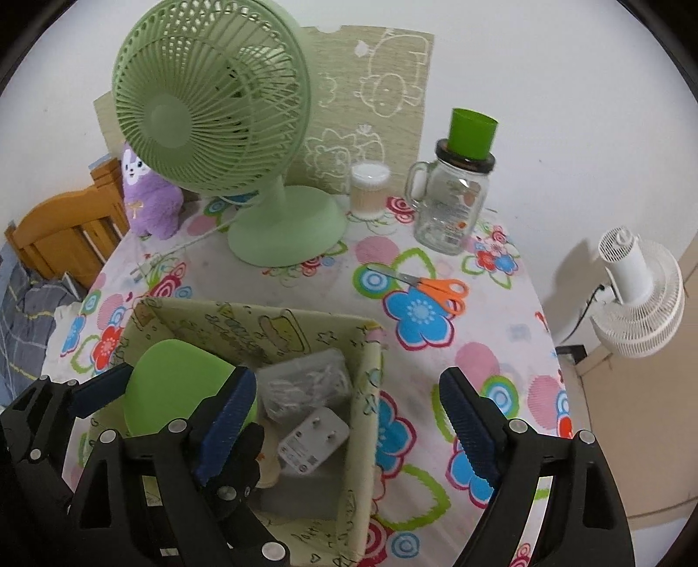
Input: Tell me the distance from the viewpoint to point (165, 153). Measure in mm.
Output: 168 mm
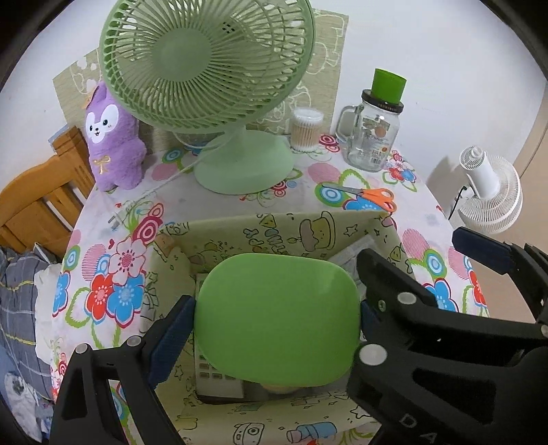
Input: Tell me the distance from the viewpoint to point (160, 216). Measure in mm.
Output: 283 mm
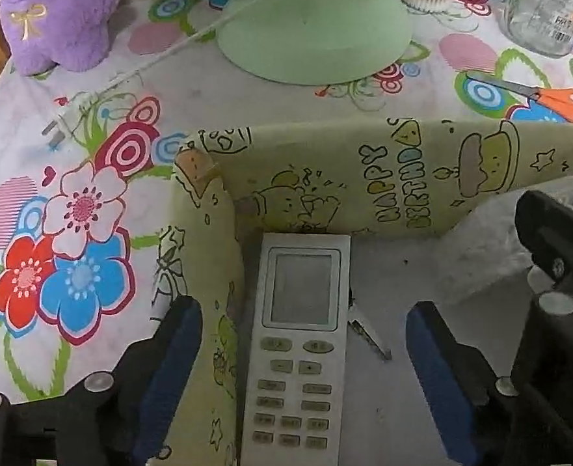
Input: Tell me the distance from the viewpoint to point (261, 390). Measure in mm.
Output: 173 mm
